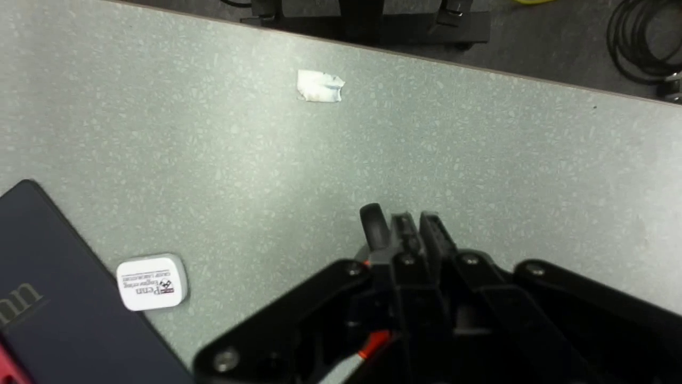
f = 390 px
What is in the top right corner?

A coiled black cable

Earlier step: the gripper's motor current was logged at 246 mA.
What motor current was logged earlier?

The logged motor current was 246 mA.

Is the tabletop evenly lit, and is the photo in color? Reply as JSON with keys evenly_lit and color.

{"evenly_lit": false, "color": true}

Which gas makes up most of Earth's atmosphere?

Nitrogen

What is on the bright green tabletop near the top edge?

The tabletop is grey, not bright green, and a small crumpled white piece lies near its top edge.

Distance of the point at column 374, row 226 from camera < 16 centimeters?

No

